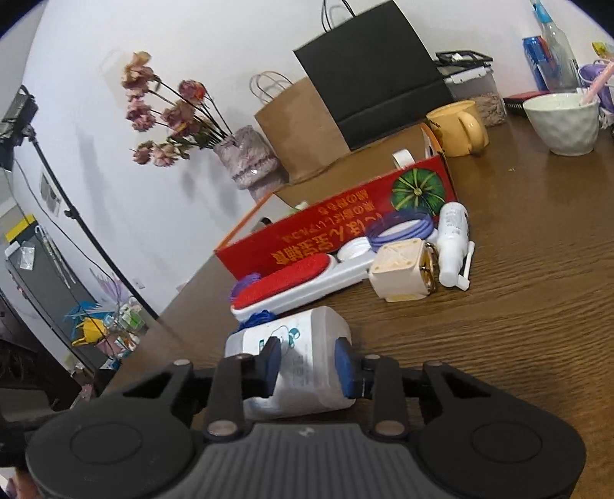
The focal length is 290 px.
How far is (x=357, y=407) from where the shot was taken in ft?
0.50

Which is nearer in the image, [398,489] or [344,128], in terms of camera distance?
[398,489]

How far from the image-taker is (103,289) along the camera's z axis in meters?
1.96

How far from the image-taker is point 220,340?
1.114 ft

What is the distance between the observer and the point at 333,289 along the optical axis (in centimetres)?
27.5

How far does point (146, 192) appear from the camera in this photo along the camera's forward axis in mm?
1061

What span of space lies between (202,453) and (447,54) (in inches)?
26.67

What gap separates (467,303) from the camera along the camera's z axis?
18.1 centimetres

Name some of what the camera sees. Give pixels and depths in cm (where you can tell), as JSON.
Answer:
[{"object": "white bowl", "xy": [562, 123]}, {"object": "small white spray bottle", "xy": [453, 240], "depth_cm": 20.5}, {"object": "yellow mug", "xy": [459, 129], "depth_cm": 36.2}]

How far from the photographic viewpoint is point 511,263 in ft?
0.59

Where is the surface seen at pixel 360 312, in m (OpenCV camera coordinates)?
(0.044, 0.030, 0.241)

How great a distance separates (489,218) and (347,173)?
314 mm

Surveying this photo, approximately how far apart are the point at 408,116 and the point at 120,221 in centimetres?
143.9

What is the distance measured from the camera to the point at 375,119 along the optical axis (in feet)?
1.71

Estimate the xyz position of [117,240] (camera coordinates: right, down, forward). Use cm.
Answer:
(-112.6, -21.5, 140.4)

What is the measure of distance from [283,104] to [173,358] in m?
0.61

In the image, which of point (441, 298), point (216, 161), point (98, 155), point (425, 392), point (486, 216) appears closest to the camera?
point (425, 392)

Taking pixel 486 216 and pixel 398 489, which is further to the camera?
pixel 486 216
